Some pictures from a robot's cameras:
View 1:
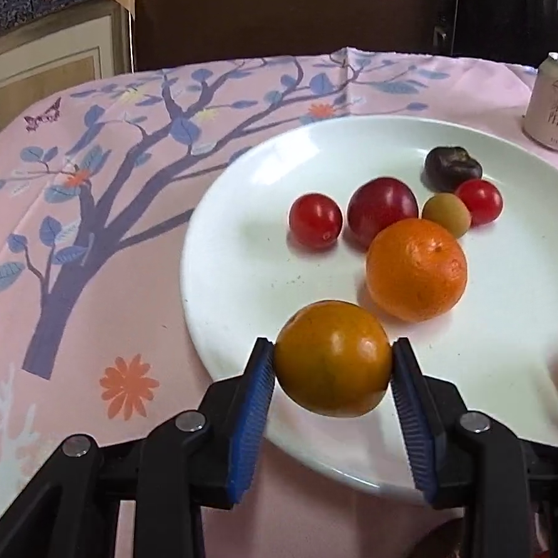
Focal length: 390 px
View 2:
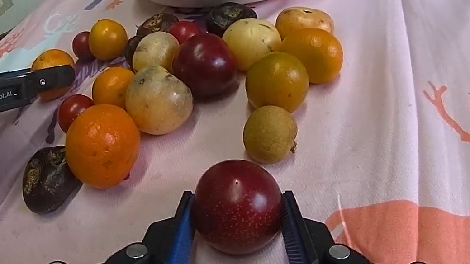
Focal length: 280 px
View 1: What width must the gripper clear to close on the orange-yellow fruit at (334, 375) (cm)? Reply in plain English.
Width-wise, the orange-yellow fruit at (334, 375) comes in at 3.4 cm.

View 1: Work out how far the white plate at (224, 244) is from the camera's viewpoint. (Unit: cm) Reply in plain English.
The image puts the white plate at (224, 244) at a depth of 18.9 cm.

